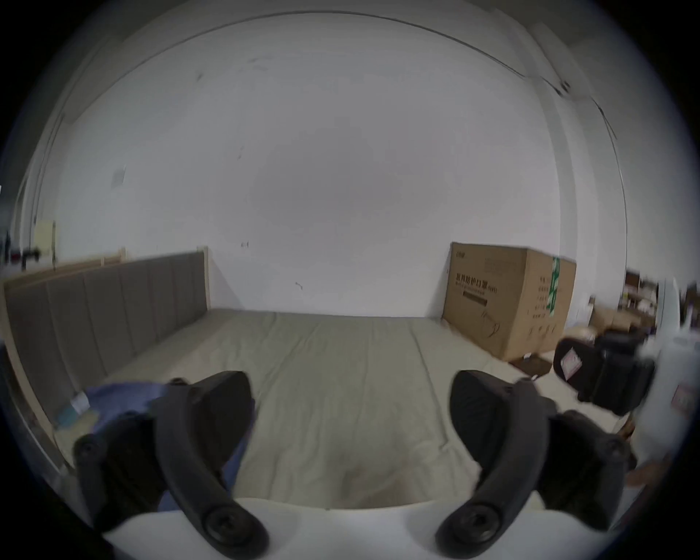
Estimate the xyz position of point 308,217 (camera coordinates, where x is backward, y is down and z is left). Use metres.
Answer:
(-1.092, -0.349, 0.230)

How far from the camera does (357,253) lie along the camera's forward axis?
3.799 feet

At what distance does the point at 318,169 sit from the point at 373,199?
352 mm

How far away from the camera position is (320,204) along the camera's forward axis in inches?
42.76

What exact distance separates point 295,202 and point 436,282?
971 millimetres

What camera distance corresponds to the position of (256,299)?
1138 mm

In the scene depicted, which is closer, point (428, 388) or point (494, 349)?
point (428, 388)

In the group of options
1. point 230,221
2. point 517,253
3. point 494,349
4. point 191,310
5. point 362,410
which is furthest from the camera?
point 230,221

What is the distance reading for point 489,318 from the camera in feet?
2.745

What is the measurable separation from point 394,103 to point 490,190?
0.881m

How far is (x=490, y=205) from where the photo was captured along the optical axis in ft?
3.875

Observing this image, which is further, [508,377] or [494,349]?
[494,349]

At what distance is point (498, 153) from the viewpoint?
43.56 inches

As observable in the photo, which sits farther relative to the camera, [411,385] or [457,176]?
[457,176]

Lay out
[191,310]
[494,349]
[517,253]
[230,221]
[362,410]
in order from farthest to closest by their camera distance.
[230,221] → [191,310] → [494,349] → [517,253] → [362,410]

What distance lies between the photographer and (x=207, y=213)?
3.314ft

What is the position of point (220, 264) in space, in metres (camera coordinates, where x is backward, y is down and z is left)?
(-1.077, -0.096, 0.770)

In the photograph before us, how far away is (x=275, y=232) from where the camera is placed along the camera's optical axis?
1.085 m

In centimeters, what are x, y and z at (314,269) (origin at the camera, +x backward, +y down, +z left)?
(-114.6, -6.4, 20.2)

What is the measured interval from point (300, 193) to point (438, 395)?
1.124m

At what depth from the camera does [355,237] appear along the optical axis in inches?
44.87

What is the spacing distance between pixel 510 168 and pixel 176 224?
241.3 cm

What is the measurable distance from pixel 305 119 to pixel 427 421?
150.1cm
